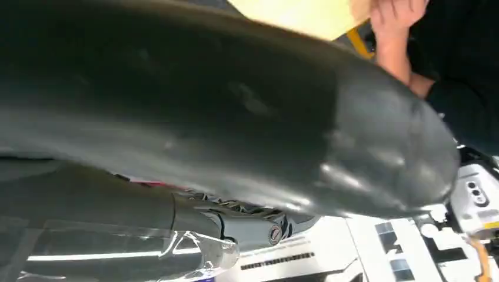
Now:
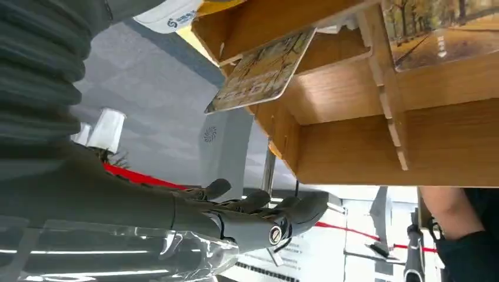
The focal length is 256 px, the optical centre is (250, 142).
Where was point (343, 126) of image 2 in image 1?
out of view
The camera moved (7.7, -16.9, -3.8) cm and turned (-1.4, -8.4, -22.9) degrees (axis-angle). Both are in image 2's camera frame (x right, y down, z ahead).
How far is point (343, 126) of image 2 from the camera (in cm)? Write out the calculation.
Match in image 1: out of view, so can't triangulate
Depth by eye ≈ 24.0 cm
